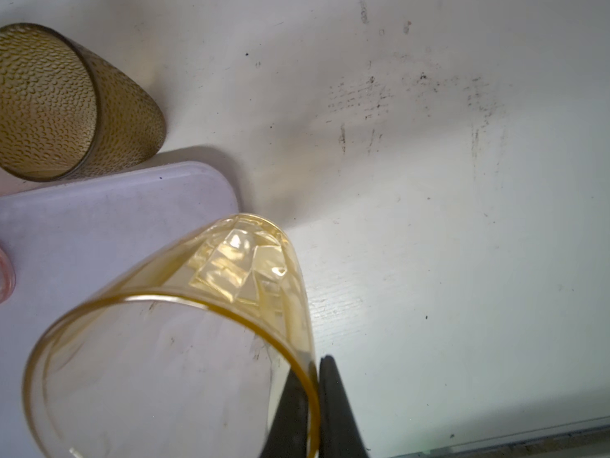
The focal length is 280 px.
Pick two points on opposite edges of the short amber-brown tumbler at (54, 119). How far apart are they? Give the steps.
Real size ≈ 7.2 cm
Edge pixels: (19, 177), (95, 54)
Size in pixels = sqrt((95 - 19)^2 + (177 - 54)^2) = 145 px
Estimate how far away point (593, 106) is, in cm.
19.5
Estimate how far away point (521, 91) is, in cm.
19.7
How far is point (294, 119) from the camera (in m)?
0.208
